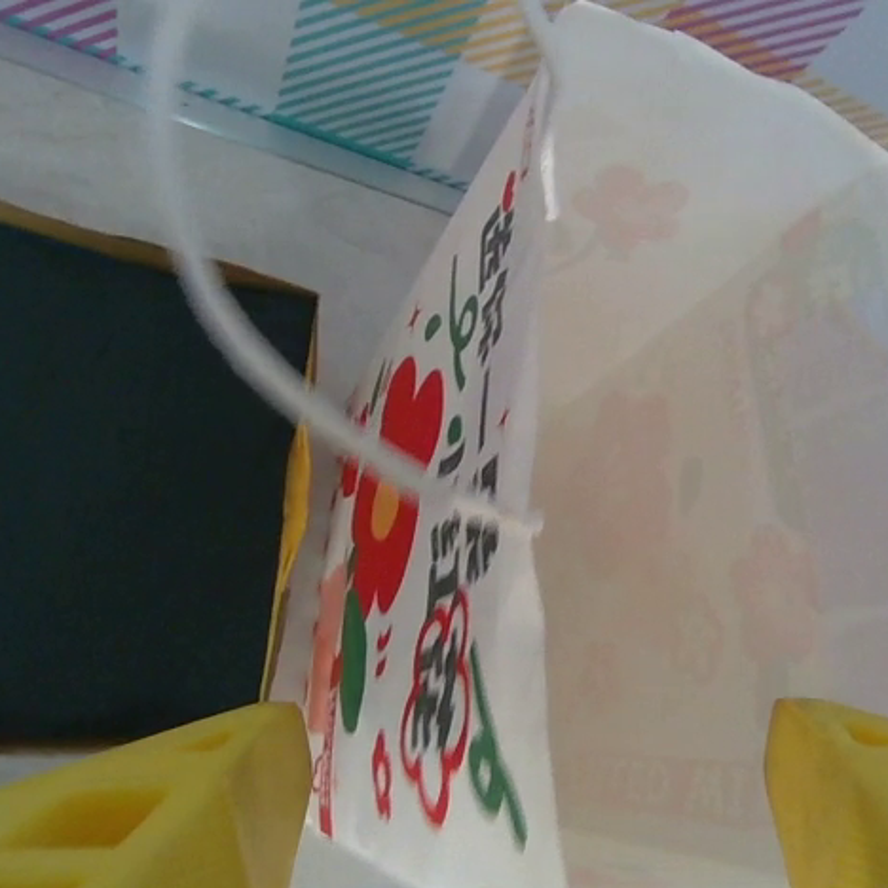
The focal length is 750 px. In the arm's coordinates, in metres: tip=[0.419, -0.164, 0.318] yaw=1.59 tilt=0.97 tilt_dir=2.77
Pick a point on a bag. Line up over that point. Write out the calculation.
Bag: at (693, 477)
Going straight down, the gripper lands at: (224, 770)
Error right in the image ≈ 0.139 m
Error up in the image ≈ 0.104 m
Image right, in the arm's axes = (cos(yaw), sin(yaw)) = (cos(1.59), sin(1.59)) = (-0.019, 1.000)
Image up, in the arm's axes = (-sin(yaw), cos(yaw)) = (-1.000, -0.019)
Move = error right × image right + error up × image up = 0.139 × (-0.019, 1.000) + 0.104 × (-1.000, -0.019) = (-0.107, 0.137) m
New position = tip + move = (0.419, -0.164) + (-0.107, 0.137) = (0.312, -0.027) m
Length of the move = √((-0.107)² + 0.137²) = 0.174 m
Lined up to begin with (within 0.02 m)? 0.174 ≥ 0.02, so no
